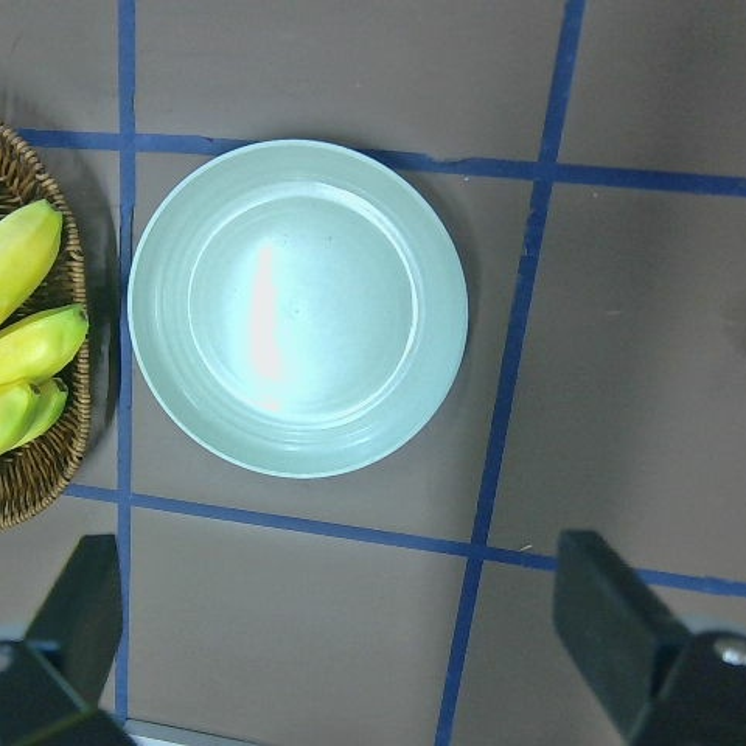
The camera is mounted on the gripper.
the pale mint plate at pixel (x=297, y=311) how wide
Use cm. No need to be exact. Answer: About 19 centimeters
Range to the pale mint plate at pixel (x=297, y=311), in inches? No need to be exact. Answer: About 17 inches
